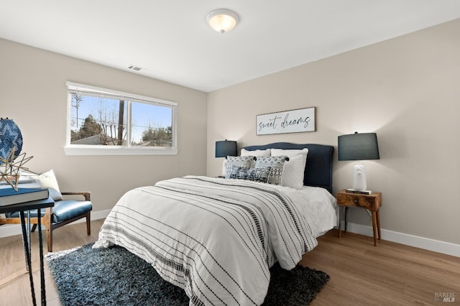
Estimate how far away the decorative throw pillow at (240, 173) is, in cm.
301.6
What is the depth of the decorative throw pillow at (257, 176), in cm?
283.2
